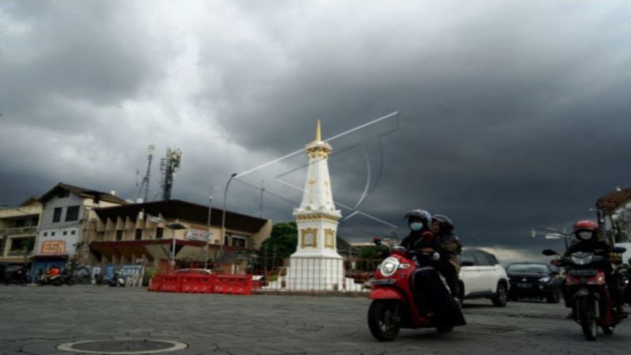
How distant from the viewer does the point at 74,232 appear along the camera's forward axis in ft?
164

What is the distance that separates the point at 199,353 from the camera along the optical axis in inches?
166

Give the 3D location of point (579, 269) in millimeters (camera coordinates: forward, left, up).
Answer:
(6195, -3475, -1208)

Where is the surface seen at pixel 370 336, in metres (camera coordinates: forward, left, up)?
(5.85, -0.69, -1.97)

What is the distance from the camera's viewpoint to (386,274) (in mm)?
5492

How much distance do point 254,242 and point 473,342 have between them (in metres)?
52.1

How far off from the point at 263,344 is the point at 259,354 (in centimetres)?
70

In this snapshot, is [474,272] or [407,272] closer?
[407,272]

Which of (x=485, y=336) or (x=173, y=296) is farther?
(x=173, y=296)

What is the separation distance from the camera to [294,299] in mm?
16016

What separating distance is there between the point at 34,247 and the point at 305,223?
41340 mm

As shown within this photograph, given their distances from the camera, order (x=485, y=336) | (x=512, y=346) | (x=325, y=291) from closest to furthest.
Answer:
(x=512, y=346), (x=485, y=336), (x=325, y=291)

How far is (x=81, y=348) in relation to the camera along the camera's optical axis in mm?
4355

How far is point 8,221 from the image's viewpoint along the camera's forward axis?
5934 cm

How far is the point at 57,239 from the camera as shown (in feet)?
168

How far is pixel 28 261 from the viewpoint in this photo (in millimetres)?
52531

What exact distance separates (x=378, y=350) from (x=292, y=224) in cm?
5006

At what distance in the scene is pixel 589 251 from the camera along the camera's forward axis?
631 centimetres

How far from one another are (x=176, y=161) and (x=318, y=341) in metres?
56.1

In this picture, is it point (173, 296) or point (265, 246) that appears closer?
point (173, 296)

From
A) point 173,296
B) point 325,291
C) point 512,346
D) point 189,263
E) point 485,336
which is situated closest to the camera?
point 512,346

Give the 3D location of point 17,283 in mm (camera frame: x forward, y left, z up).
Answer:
(32875, 20775, -7372)

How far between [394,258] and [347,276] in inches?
839
